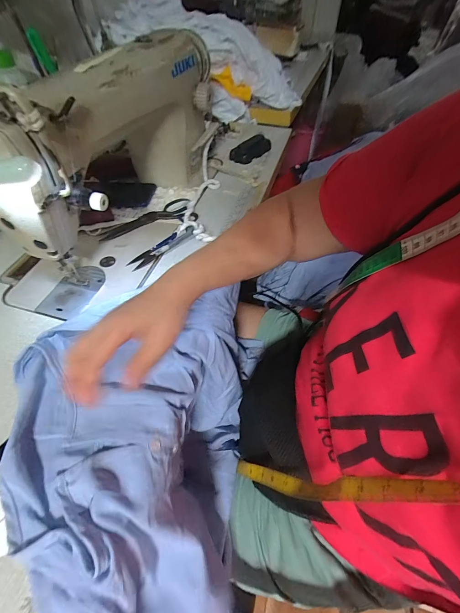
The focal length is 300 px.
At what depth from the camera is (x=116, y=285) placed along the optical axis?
0.427 m

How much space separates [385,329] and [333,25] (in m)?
2.348

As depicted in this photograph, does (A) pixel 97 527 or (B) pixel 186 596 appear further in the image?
(B) pixel 186 596

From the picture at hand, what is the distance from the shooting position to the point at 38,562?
233 mm

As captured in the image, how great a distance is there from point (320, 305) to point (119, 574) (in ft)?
1.807

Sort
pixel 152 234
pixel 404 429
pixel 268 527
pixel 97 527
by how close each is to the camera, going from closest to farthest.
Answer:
pixel 404 429 → pixel 97 527 → pixel 268 527 → pixel 152 234

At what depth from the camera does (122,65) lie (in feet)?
1.292

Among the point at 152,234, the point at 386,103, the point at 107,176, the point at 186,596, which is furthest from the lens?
the point at 386,103

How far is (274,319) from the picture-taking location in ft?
1.947

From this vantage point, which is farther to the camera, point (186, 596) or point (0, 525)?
point (186, 596)

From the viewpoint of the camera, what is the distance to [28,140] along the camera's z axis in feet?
0.888

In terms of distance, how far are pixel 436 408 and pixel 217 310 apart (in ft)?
0.838

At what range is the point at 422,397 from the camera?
8.49 inches

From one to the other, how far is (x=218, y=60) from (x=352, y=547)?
1.012 m

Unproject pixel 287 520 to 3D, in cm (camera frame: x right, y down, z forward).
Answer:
(7.2, 26.9, 37.5)

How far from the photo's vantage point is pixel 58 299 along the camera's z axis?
1.360ft

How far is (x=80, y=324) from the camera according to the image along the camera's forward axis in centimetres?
36.6

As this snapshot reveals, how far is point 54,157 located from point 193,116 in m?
0.371

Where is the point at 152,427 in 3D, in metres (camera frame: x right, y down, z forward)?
(-0.078, 0.122, 0.300)

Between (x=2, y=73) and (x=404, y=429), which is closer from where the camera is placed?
(x=404, y=429)

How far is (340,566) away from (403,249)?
363 millimetres

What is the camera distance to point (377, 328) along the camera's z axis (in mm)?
256

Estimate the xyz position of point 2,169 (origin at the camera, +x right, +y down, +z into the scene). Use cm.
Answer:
(-18.2, -11.0, 23.8)
